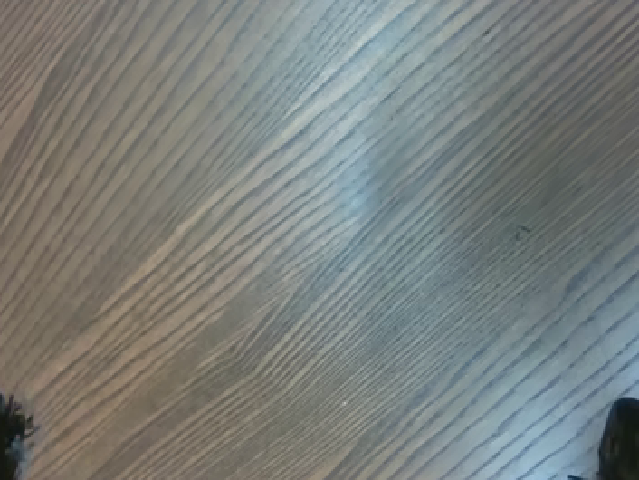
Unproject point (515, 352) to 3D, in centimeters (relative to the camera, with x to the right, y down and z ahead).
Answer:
(10.6, 6.1, 32.3)

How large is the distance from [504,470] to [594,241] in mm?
140

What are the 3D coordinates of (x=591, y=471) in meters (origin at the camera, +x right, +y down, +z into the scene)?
(0.150, 0.128, 0.328)

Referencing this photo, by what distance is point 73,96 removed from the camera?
1.130ft

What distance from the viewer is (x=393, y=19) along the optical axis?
0.297 metres

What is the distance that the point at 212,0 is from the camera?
315 millimetres

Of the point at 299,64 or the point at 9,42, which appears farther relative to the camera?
the point at 9,42

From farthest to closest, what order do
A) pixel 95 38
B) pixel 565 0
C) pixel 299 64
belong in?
pixel 95 38 > pixel 299 64 > pixel 565 0

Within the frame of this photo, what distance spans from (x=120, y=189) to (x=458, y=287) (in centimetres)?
20.5

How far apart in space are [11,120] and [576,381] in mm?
362

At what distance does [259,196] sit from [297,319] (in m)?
0.075

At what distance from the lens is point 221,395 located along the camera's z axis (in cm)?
36.7

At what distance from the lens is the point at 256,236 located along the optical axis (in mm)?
339

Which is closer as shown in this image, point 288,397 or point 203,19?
point 203,19

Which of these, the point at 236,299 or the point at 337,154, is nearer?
the point at 337,154

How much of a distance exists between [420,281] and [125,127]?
0.630ft

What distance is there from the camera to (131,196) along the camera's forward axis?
0.351 meters

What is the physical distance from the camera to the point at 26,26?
1.119 ft

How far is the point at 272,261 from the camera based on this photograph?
1.117 feet

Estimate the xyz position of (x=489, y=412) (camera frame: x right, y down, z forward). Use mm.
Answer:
(95, 96, 333)

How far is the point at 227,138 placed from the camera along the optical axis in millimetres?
330

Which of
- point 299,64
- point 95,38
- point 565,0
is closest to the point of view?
point 565,0

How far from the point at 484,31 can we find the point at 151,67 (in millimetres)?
183
